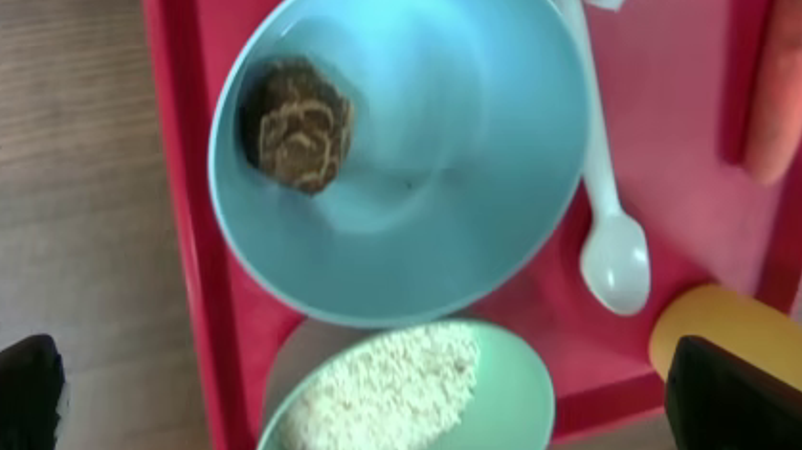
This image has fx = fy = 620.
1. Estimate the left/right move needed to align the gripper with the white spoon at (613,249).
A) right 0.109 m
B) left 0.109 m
A) right 0.109 m
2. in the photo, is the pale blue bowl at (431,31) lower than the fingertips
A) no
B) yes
A) no
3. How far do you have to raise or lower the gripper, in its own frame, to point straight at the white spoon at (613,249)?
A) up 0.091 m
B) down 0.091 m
B) down 0.091 m
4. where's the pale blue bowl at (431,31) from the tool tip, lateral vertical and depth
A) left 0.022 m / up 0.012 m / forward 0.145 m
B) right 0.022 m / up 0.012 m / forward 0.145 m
B) right 0.022 m / up 0.012 m / forward 0.145 m
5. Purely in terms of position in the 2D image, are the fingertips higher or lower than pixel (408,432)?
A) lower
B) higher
B) higher
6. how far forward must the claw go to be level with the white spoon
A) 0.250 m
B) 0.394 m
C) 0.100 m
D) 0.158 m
D) 0.158 m
